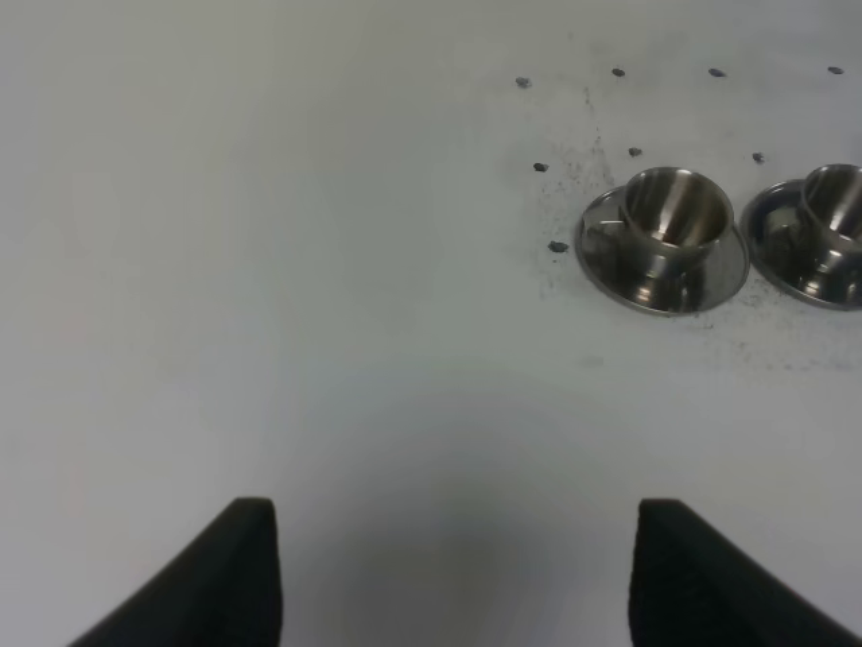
the cup at column 675, row 212 breadth: 5.7 cm
distance camera to the cup at column 675, row 212: 45.0 cm
